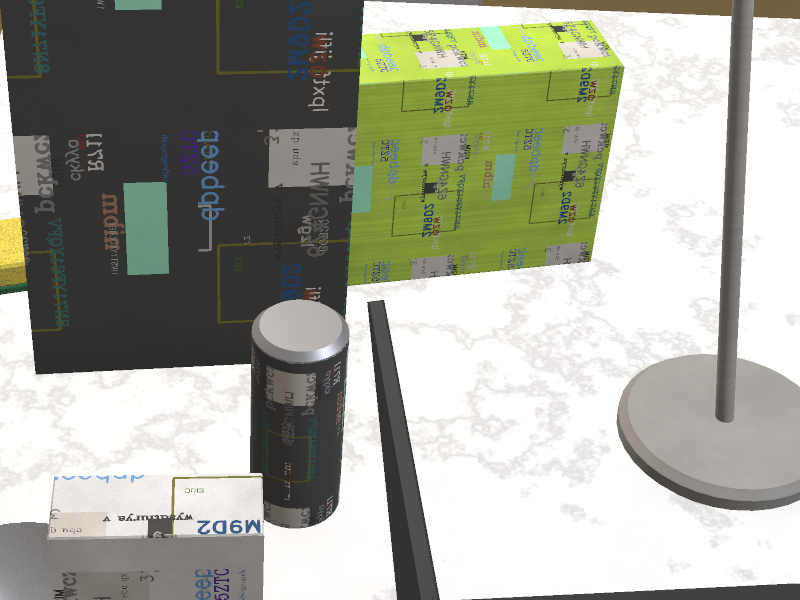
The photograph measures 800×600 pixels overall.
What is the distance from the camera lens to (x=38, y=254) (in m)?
0.96

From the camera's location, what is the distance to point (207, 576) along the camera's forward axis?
0.68 m

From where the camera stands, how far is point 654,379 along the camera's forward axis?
3.365ft

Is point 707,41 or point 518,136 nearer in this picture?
point 518,136

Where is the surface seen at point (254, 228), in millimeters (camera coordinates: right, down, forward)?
(-89, -44, 972)

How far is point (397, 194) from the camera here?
1.07m

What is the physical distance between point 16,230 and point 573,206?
388mm

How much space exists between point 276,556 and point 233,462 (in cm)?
8.1

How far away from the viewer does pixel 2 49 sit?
1339 millimetres

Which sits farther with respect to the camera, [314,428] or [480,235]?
[480,235]

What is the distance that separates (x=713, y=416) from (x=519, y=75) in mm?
253

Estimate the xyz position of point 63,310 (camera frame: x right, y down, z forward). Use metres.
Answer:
(-0.209, 0.007, 0.987)

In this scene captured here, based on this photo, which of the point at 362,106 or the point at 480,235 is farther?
the point at 480,235

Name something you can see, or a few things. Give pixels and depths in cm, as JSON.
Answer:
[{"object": "box", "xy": [480, 149], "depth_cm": 106.7}]

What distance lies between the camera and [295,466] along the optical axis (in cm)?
88.9

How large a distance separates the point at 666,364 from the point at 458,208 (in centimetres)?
17.9

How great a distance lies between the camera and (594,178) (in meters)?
1.11

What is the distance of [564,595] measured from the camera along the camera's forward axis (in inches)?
34.73
